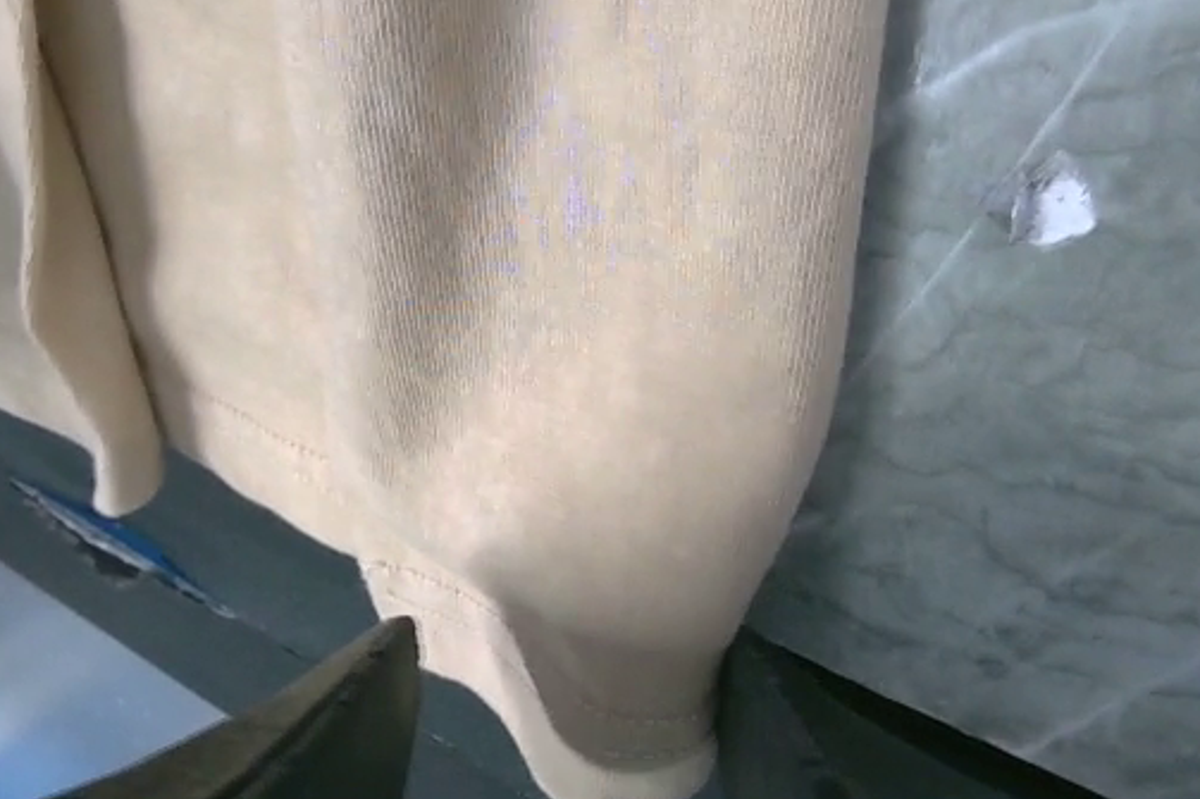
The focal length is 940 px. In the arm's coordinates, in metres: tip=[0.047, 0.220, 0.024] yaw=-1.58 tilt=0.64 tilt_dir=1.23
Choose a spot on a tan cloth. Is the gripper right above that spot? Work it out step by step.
Tan cloth: at (478, 237)
Spot straight below the gripper: (562, 640)
Offset right in the image ≈ -0.015 m
Offset up in the image ≈ 0.062 m
Image right, in the arm's axes = (cos(yaw), sin(yaw)) = (cos(-1.58), sin(-1.58)) = (-0.009, -1.000)
Image up, in the arm's axes = (-sin(yaw), cos(yaw)) = (1.000, -0.009)
Move = offset right * image right + offset up * image up = -0.015 * (-0.009, -1.000) + 0.062 * (1.000, -0.009) = (0.062, 0.014) m
New position = tip + move = (0.047, 0.220) + (0.062, 0.014) = (0.109, 0.234) m
Distance to move = sqrt(0.062^2 + 0.014^2) = 0.064 m
Lined up (within 0.02 m)? 0.064 >= 0.02, so no
